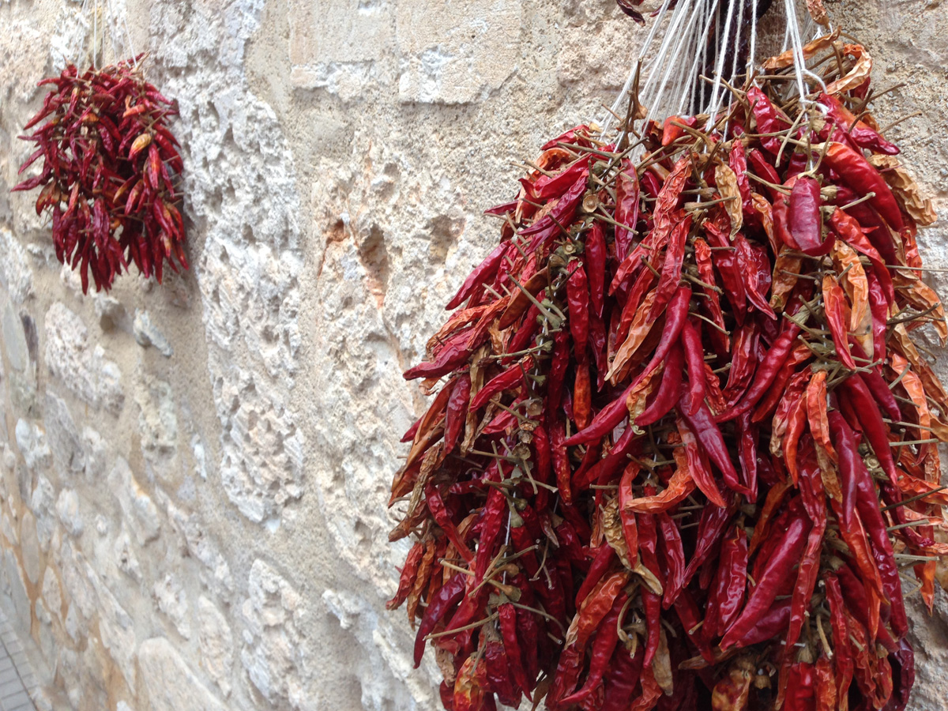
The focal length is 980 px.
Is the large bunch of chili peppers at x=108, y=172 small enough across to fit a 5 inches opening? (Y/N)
N
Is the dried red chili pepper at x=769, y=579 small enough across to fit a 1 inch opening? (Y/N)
Y
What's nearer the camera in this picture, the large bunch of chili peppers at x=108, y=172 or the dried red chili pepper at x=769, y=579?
the dried red chili pepper
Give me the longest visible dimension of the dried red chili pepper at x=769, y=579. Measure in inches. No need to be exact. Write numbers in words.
four inches
